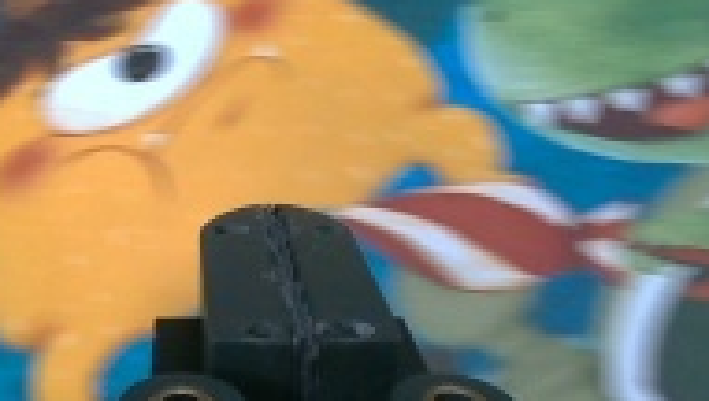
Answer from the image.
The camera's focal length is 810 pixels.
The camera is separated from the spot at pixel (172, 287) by 0.12 m.
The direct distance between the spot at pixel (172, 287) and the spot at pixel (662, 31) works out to 0.09 m.
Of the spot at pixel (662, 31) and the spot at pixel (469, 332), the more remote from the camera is the spot at pixel (662, 31).
